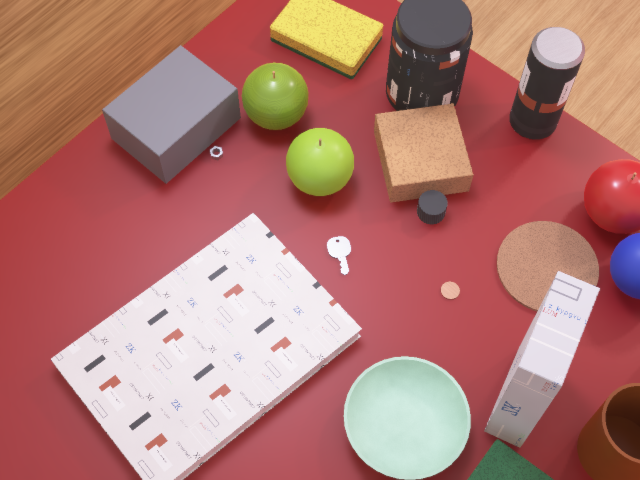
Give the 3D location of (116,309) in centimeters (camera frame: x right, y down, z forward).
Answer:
(-20.4, 7.0, 98.7)

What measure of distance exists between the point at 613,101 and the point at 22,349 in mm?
1445

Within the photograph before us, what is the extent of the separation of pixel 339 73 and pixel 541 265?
0.32 meters

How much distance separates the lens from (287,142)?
1.08m

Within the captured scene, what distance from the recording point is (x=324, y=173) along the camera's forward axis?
998mm

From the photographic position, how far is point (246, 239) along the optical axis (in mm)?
1001

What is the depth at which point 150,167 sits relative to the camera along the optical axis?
1.05 meters

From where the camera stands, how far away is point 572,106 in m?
2.02

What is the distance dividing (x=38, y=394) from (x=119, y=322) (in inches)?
4.02

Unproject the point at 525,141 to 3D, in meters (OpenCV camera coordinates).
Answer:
(0.226, -0.108, 1.083)

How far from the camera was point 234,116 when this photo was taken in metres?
1.08

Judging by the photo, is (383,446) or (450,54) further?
(450,54)

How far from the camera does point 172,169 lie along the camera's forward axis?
1.04m

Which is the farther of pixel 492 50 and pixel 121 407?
pixel 492 50

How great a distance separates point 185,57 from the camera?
106.3 cm

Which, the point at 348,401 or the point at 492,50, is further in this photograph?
the point at 492,50

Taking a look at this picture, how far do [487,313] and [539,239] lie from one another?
0.333 feet
